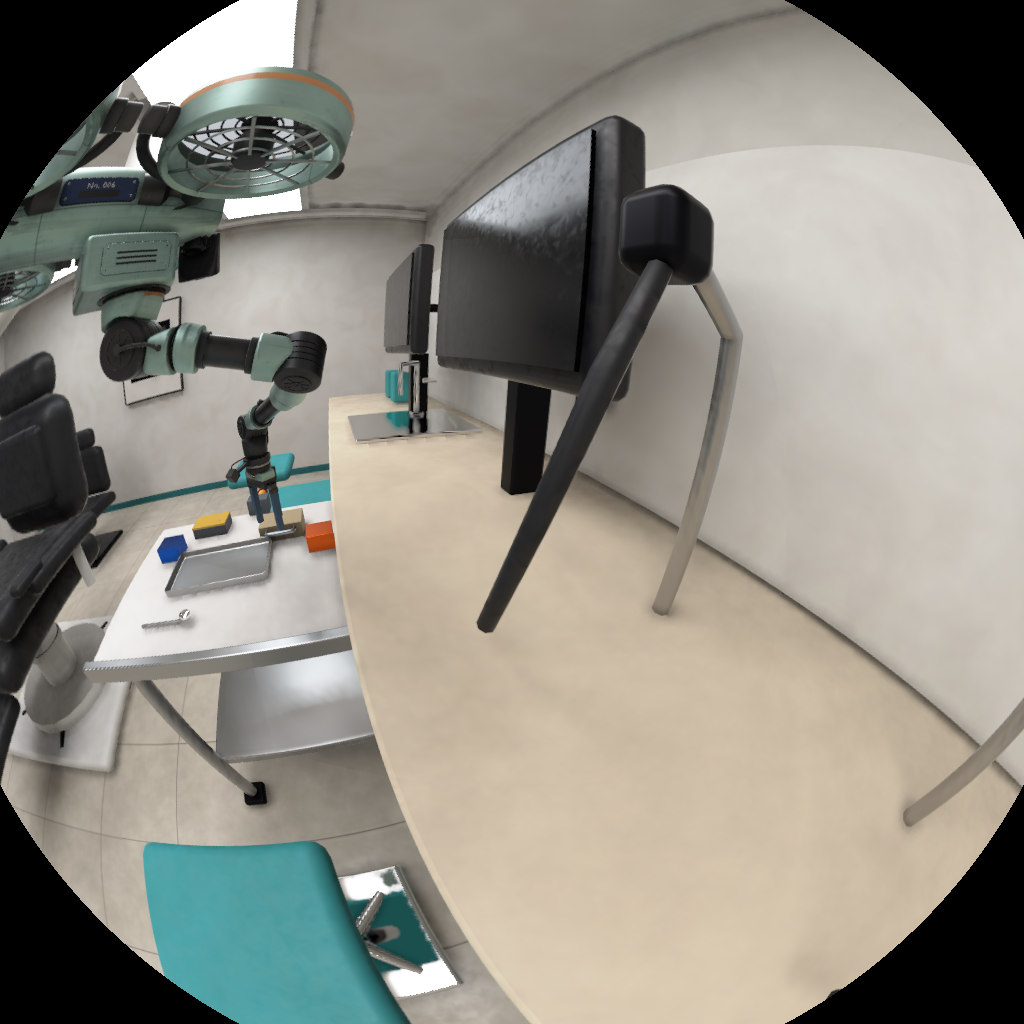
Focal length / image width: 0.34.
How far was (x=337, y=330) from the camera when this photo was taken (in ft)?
10.327

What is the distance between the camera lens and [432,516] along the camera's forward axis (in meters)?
0.949

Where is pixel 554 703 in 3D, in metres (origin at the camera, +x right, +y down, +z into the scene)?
(0.062, 0.278, 0.453)

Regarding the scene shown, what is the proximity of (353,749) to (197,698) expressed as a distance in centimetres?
88.5

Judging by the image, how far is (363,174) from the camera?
171.8cm

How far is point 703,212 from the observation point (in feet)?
0.804

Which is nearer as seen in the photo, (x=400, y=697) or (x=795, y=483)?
(x=400, y=697)

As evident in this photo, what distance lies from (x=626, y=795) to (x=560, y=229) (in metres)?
0.918

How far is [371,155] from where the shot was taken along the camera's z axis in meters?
1.451

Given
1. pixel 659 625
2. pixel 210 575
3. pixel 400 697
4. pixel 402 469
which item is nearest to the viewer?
pixel 400 697

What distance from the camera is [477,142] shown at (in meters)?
1.430

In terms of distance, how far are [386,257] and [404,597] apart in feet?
13.140

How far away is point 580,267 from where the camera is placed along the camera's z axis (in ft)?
1.648

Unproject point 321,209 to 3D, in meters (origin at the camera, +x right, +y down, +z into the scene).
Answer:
(-1.863, -2.958, 2.138)

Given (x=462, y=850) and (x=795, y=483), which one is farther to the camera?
(x=795, y=483)

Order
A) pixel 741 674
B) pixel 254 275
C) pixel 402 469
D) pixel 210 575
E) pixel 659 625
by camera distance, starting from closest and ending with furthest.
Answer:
pixel 741 674, pixel 659 625, pixel 210 575, pixel 402 469, pixel 254 275

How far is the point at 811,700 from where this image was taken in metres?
0.402

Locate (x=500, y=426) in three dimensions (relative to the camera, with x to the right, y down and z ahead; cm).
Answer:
(-6.4, -47.3, 189.7)

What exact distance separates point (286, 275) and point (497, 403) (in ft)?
10.091

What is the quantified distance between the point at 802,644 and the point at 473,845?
72.7 cm

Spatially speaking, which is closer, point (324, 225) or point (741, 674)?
point (741, 674)

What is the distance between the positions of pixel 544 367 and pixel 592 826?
2.539 feet

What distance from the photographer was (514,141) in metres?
1.372
